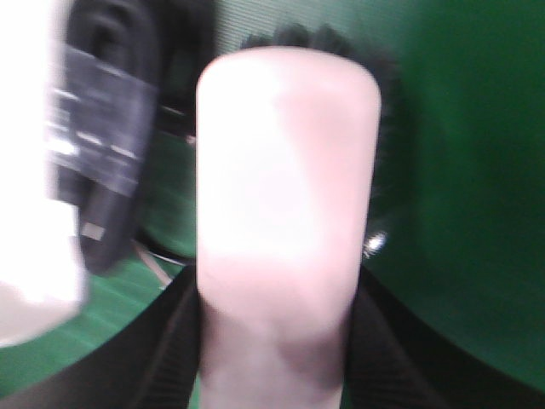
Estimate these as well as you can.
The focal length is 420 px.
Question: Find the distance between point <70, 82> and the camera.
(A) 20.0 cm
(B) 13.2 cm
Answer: B

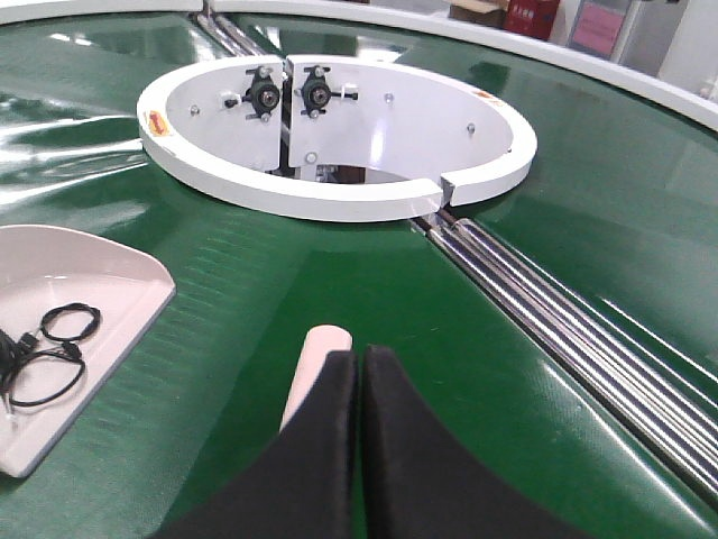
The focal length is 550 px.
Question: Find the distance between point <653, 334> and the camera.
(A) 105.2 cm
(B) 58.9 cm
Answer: B

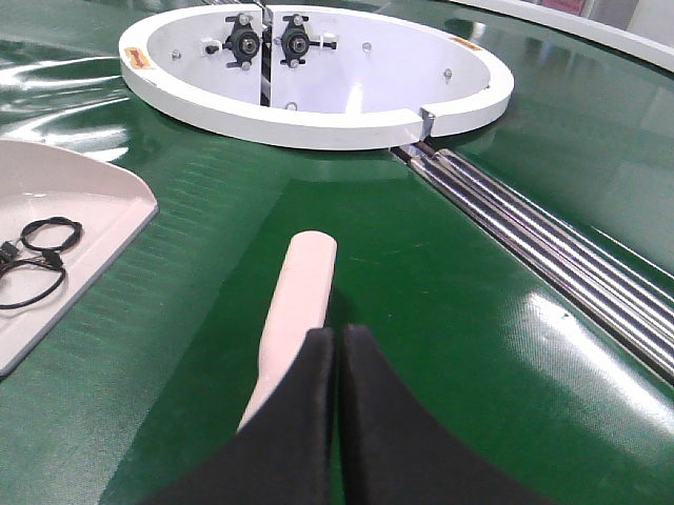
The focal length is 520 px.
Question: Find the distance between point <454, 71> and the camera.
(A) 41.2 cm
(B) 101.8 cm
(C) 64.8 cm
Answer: B

